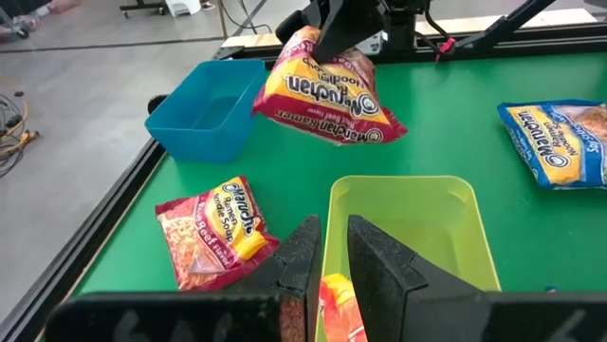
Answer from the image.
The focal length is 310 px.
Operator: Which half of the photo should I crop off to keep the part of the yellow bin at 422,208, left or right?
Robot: left
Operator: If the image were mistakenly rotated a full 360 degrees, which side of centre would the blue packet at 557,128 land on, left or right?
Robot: right
